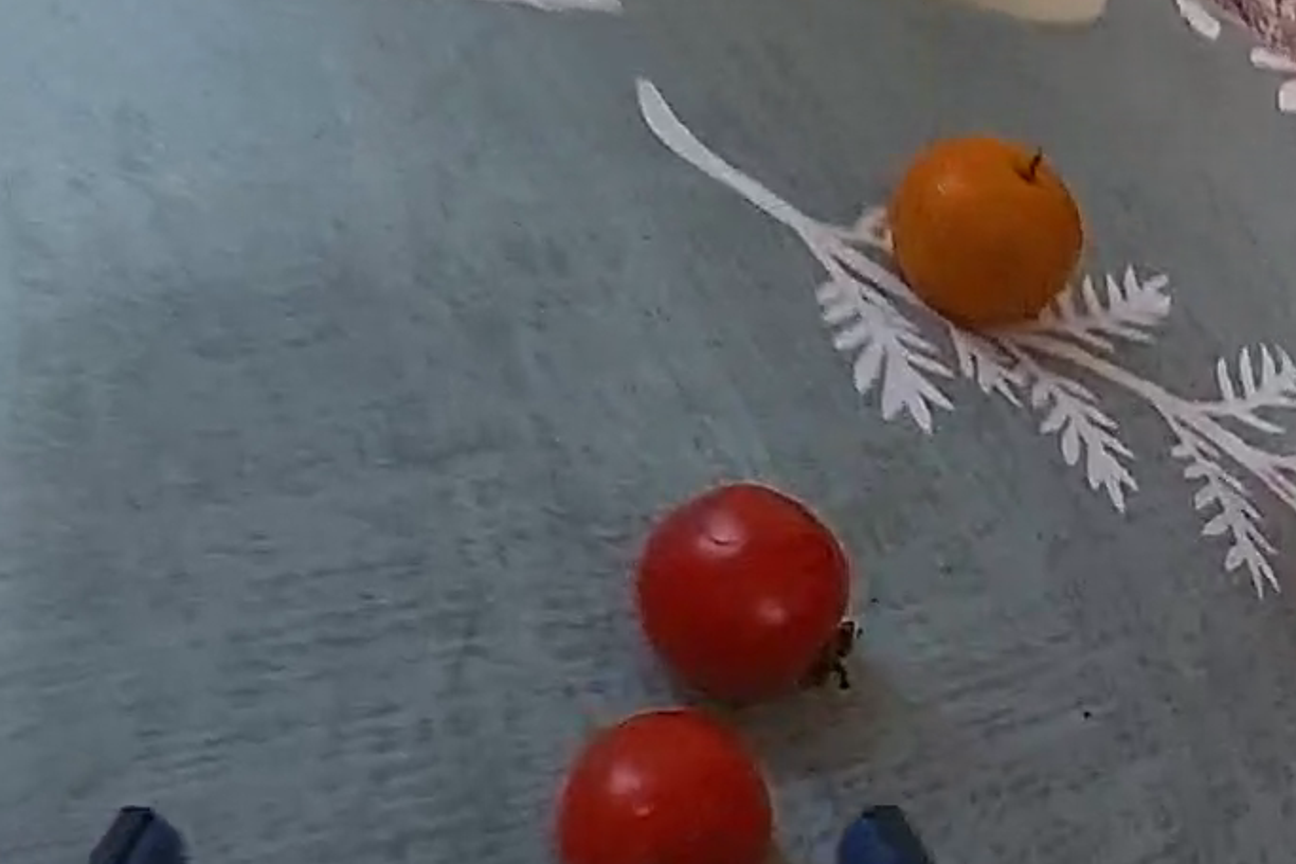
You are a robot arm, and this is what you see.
In this photo, the way the red tomato at column 739, row 567 must go, left or right, to reach the orange fruit at column 982, row 209 is right.
The answer for where the orange fruit at column 982, row 209 is vertically in the image relative to the red tomato at column 739, row 567 is up.
